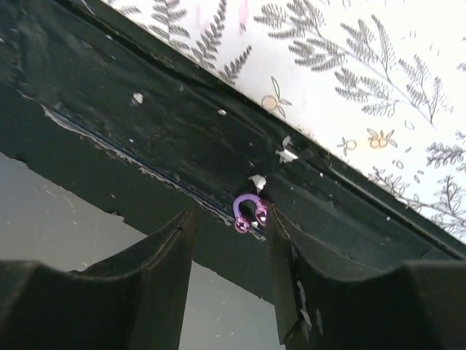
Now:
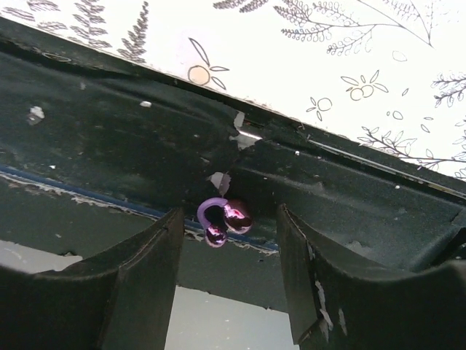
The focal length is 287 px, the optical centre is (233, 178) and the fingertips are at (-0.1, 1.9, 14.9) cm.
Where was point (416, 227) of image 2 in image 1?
[395, 254]
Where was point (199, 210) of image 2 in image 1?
[236, 200]
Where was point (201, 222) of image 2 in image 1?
[234, 210]
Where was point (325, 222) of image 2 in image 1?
[327, 234]
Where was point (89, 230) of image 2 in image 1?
[140, 197]
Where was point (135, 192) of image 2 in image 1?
[187, 175]
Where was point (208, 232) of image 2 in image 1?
[237, 220]
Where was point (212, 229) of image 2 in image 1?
[241, 218]
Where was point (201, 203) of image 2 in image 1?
[239, 195]
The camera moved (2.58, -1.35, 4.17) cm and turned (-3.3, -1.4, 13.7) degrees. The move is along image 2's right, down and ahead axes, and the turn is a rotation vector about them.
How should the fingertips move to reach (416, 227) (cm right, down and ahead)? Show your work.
In image 1: (395, 254)
Lens distortion: small
Corrected for the turn = (395, 254) rotated by (3.3, 1.4, -13.7) degrees = (414, 196)
Parallax in y = 196 − 227 = -31 px
Pixels from centre = 196 − 178 = 18 px
Depth = (focal length × move down − pixels from centre × move ahead) ÷ parallax = (287 × (-1.35) − 18 × 4.17) ÷ (-31) = (-387.45 − 75.06) ÷ (-31) = -462.51 ÷ (-31) = 14.9 cm
Right of the camera = (x − centre x) × depth ÷ focal length = (416 − 233) × 14.9 ÷ 287 = 9.5 cm
Down from the camera = (y − centre y) × depth ÷ focal length = (227 − 178) × 14.9 ÷ 287 = 2.5 cm
Offset = (right, down, depth) − fingertips = (9.5, 2.5, 14.9) − (-0.1, 1.9, 14.9) = (9.6, 0.6, 0.0) cm
Would the fingertips close on that exact spot? no
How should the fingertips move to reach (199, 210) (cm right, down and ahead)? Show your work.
In image 1: (236, 200)
Lens distortion: small
Corrected for the turn = (236, 200) rotated by (3.3, 1.4, -13.7) degrees = (246, 181)
Parallax in x = 246 − 199 = 47 px
Pixels from centre = 246 − 233 = 13 px
Depth = (focal length × move right − pixels from centre × move ahead) ÷ parallax = (287 × 2.58 − 13 × 4.17) ÷ 47 = (740.46 − 54.21) ÷ 47 = 686.25 ÷ 47 = 14.6 cm
Right of the camera = (x − centre x) × depth ÷ focal length = (199 − 233) × 14.6 ÷ 287 = -1.7 cm
Down from the camera = (y − centre y) × depth ÷ focal length = (210 − 178) × 14.6 ÷ 287 = 1.6 cm
Offset = (right, down, depth) − fingertips = (-1.7, 1.6, 14.6) − (-0.1, 1.9, 14.9) = (-1.6, -0.3, -0.3) cm
Would the fingertips close on that exact spot? yes
